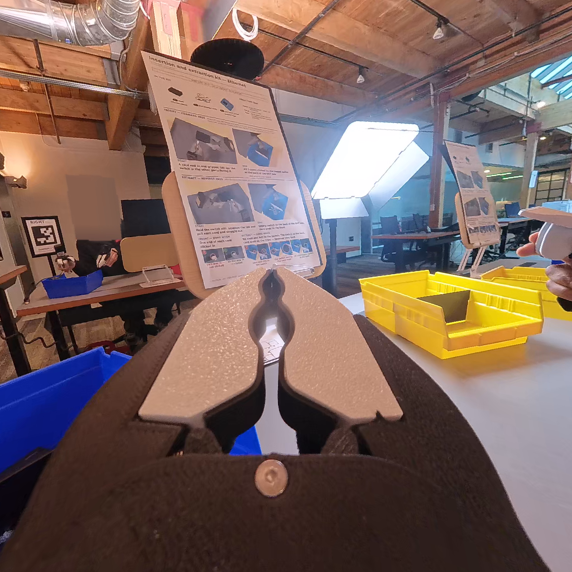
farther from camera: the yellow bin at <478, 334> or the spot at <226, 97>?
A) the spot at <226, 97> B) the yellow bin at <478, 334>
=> A
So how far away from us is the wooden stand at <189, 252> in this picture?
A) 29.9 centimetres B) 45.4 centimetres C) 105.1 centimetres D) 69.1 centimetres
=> B
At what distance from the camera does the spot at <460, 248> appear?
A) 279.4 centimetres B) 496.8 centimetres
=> B
